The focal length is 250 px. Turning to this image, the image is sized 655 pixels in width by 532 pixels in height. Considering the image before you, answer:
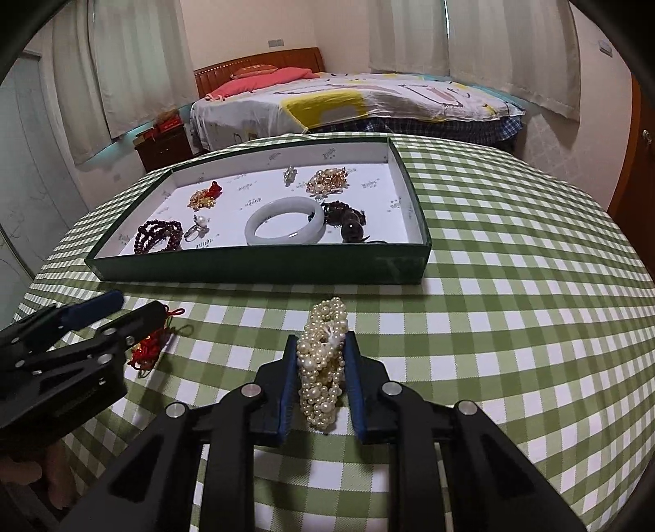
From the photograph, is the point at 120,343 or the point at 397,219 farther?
the point at 397,219

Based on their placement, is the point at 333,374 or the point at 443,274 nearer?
the point at 333,374

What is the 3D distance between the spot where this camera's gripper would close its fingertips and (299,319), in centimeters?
2.8

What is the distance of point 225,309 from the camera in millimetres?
163

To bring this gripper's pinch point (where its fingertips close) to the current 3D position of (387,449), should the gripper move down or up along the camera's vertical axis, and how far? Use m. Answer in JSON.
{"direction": "down", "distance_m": 0.042}

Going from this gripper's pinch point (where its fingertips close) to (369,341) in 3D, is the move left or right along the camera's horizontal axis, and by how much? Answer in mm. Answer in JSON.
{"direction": "right", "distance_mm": 27}

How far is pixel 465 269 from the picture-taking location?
0.523 ft

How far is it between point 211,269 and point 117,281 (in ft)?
0.47

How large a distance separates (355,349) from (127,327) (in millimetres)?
120

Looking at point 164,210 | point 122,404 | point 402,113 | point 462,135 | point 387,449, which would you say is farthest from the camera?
point 462,135

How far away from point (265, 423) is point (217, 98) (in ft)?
7.27

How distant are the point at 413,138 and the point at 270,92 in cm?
55.5

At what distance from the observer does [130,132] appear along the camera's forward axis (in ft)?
4.95

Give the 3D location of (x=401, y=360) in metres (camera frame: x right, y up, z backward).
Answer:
(0.044, -0.043, -0.124)

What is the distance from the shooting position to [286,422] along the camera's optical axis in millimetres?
67

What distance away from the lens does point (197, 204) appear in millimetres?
272

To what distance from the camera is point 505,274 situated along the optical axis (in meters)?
0.15

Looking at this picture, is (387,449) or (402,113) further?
(402,113)

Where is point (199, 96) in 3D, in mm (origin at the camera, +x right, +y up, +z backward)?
(-1107, 1705, -1652)

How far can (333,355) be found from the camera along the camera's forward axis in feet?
0.36

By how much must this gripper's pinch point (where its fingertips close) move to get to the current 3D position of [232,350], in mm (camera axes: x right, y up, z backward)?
(-53, -5, -11)

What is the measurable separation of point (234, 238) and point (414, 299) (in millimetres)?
158

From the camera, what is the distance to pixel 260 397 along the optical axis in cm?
7.2

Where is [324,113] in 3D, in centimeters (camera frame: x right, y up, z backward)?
(1.1, 39.0, -49.3)

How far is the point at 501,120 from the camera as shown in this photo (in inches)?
31.39

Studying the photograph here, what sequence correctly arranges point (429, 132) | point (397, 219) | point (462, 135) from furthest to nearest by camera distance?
point (462, 135), point (429, 132), point (397, 219)

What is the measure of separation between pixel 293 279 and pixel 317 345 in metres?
0.06
